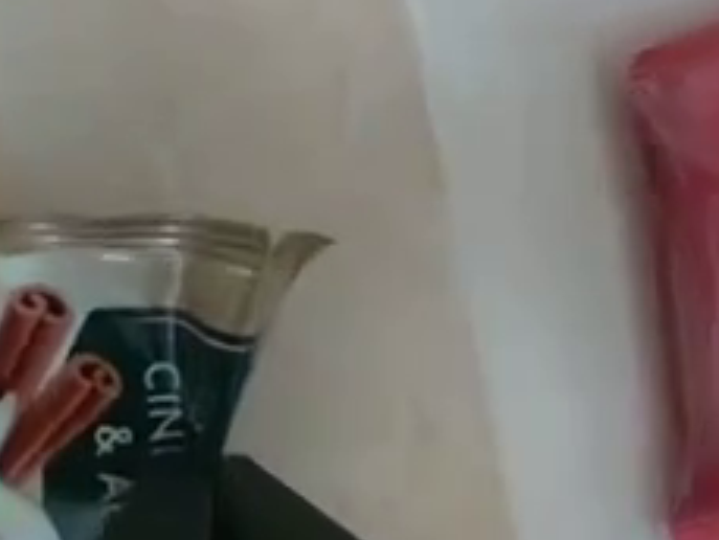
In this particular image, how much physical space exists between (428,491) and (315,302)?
3.0 cm

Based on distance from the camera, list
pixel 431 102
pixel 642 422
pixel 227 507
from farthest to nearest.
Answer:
pixel 642 422
pixel 431 102
pixel 227 507

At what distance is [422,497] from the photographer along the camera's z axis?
130mm

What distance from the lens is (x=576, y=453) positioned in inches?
5.23

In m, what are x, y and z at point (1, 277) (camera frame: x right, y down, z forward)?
(-0.035, 0.001, 0.098)

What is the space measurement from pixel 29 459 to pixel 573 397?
0.212 ft

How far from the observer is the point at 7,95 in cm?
10.0

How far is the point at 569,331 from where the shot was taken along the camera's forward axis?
0.126 meters

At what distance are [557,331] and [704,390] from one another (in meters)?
0.019

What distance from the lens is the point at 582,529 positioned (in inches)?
5.40

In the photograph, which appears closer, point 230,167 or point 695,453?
point 230,167

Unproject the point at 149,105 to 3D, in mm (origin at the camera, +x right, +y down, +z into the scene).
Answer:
(-22, -17, 104)

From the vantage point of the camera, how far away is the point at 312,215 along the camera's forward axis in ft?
0.371

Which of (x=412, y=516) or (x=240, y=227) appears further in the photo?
(x=412, y=516)

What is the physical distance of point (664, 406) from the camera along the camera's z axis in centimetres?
13.3

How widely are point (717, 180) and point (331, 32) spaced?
4.6cm

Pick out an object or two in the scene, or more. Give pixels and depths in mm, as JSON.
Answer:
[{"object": "dark green label", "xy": [155, 397], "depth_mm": 103}]

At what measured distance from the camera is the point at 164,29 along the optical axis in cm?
10.2
